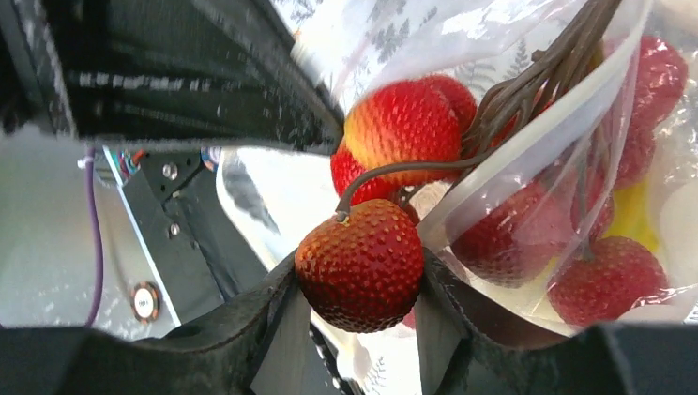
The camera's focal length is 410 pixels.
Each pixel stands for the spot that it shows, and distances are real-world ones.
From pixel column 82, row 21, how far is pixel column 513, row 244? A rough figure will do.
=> Estimated: 5 in.
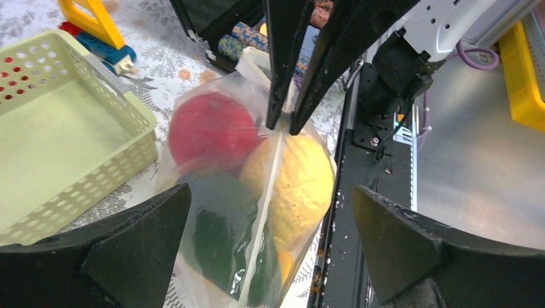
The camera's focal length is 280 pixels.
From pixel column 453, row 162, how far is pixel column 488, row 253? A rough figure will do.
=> Estimated: 20 in.
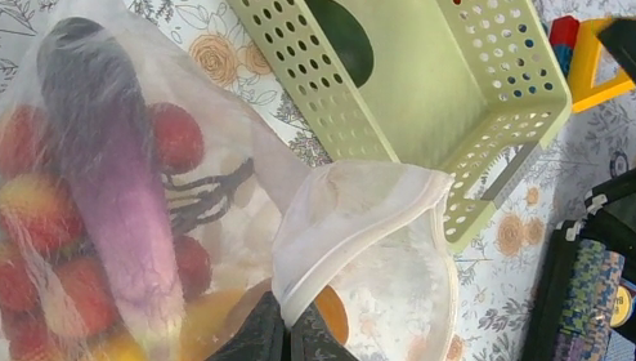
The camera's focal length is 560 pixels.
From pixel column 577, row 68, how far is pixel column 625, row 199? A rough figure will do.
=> Estimated: 6 in.
